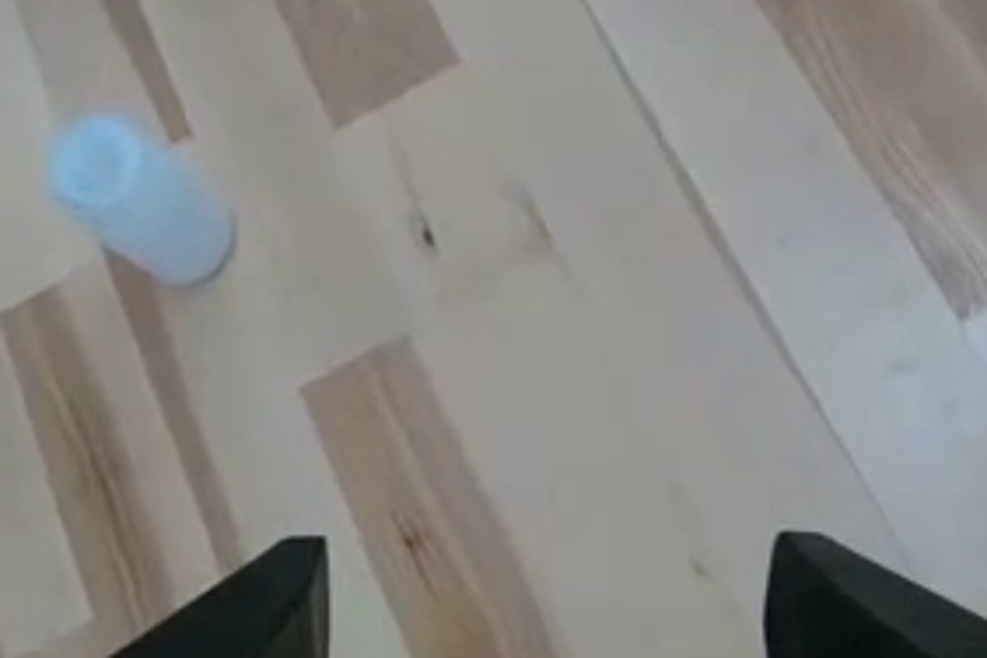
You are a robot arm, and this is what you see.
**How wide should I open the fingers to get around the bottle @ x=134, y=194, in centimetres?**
about 3.2 cm

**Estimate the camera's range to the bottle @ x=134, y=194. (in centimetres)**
about 31.7 cm

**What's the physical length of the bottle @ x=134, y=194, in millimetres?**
about 64 mm

